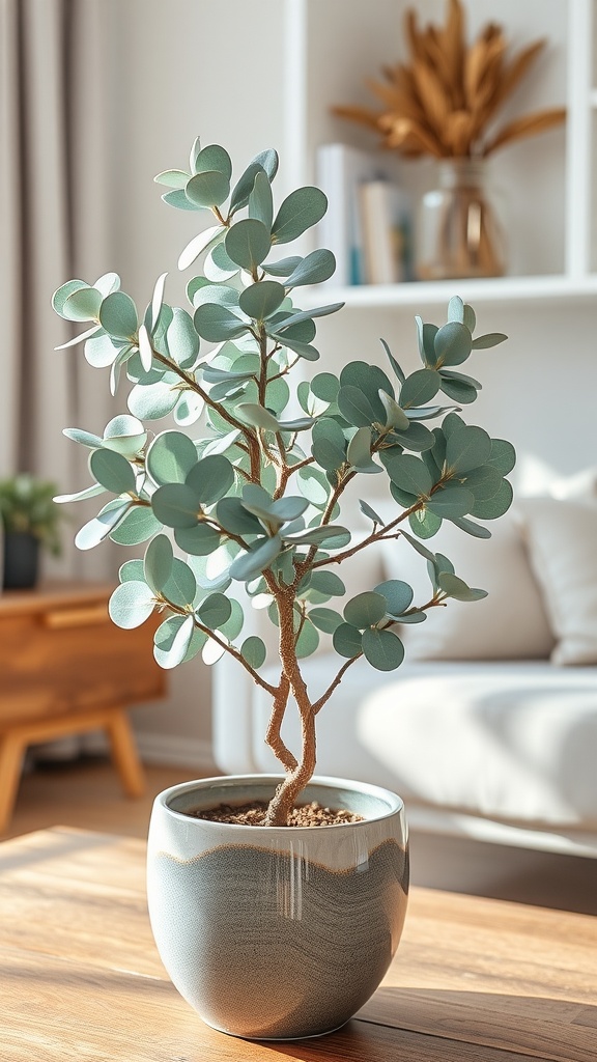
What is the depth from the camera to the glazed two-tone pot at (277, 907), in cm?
79.0
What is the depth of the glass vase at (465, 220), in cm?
287.5
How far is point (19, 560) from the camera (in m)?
2.99
